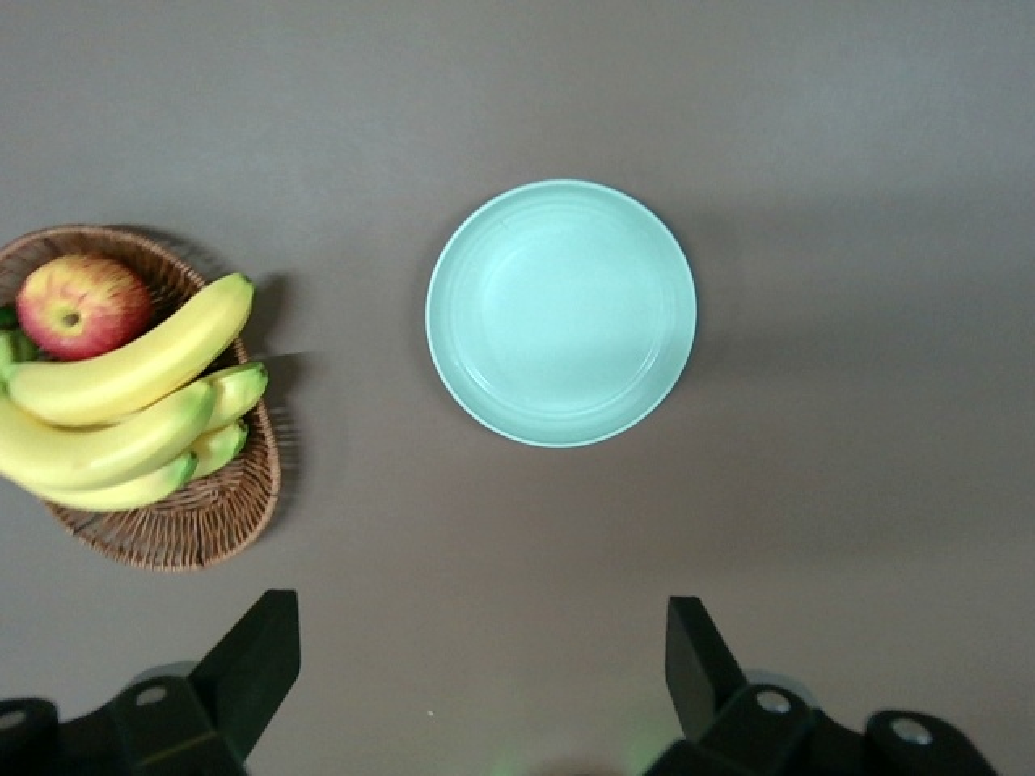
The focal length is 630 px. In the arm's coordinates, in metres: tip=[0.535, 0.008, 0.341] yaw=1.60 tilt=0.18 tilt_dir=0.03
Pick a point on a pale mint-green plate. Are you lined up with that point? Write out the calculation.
Pale mint-green plate: pixel (561, 311)
Going straight down, the gripper lands at: (508, 356)
Offset right in the image: about 0.042 m
Offset up in the image: about 0.036 m
Image right, in the arm's axes = (cos(yaw), sin(yaw)) = (cos(1.60), sin(1.60)) = (-0.029, 1.000)
Image up, in the arm's axes = (-sin(yaw), cos(yaw)) = (-1.000, -0.029)
Move = offset right * image right + offset up * image up = 0.042 * (-0.029, 1.000) + 0.036 * (-1.000, -0.029) = (-0.037, 0.041) m
Target = tip + move = (0.535, 0.008) + (-0.037, 0.041) = (0.498, 0.049) m
Length of the move = sqrt((-0.037)^2 + 0.041^2) = 0.055 m
Lined up (within 0.02 m)? 0.055 >= 0.02, so no
